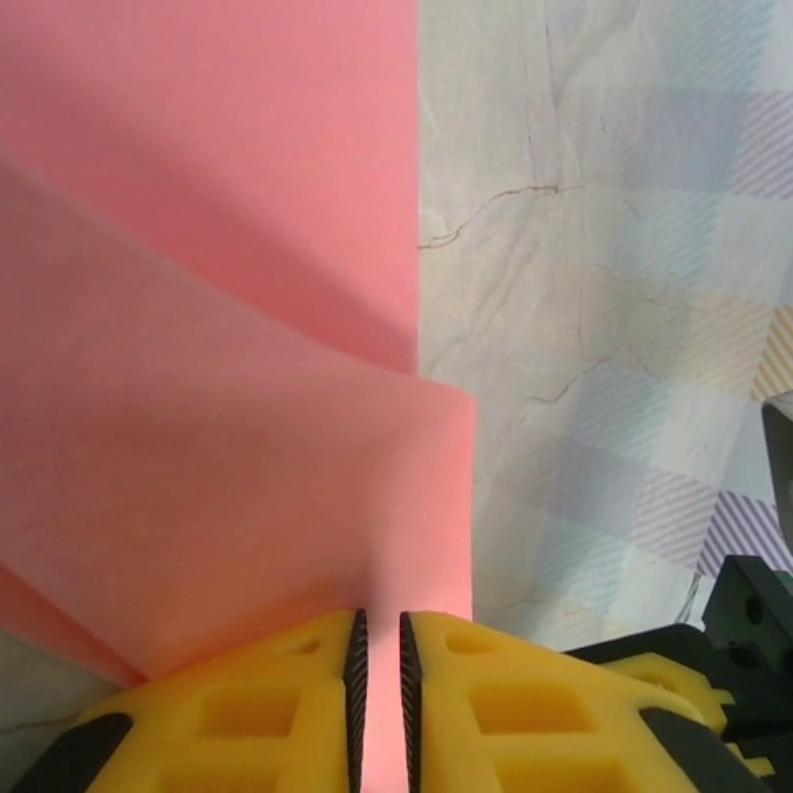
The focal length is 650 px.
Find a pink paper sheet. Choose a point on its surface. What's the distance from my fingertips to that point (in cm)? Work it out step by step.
Where the fingertips would meet: at (382, 644), depth ≈ 9.3 cm
Pink paper sheet: at (197, 478), depth ≈ 7.2 cm
Ahead = object depth - fingertip depth = 7.2 - 9.3 = -2.1 cm
Right of the fingertips ≈ -2.1 cm
Down from the fingertips ≈ -2.6 cm
Straight-line distance = √(ahead² + right² + down²) = √((-2.1)² + (-2.1)² + (-2.6)²) = 3.9 cm
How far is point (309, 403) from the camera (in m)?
0.083
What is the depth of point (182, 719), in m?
0.063
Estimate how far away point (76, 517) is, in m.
0.061
